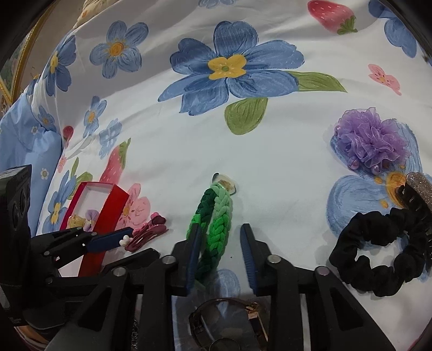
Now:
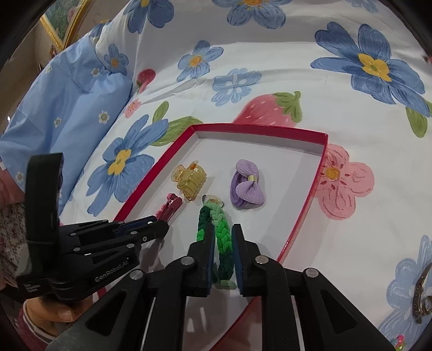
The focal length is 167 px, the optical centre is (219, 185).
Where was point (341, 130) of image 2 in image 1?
[143, 168]
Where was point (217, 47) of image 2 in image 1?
[103, 100]
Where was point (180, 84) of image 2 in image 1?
[84, 141]
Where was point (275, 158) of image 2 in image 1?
hidden
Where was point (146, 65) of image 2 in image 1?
[66, 122]
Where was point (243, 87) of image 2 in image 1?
[114, 139]
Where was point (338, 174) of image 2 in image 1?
[128, 210]
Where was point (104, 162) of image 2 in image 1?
[49, 214]
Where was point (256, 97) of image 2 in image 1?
[114, 148]
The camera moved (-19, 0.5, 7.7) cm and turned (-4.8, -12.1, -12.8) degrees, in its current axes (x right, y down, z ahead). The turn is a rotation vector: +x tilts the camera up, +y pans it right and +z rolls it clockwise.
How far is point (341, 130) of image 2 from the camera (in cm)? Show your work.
Match in image 1: (143, 168)
Lens distortion: too large to triangulate
Estimated depth ~ 14.7 cm
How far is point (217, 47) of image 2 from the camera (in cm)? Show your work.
Match in image 1: (103, 100)
Lens distortion: too large to triangulate
Estimated depth ~ 31.1 cm
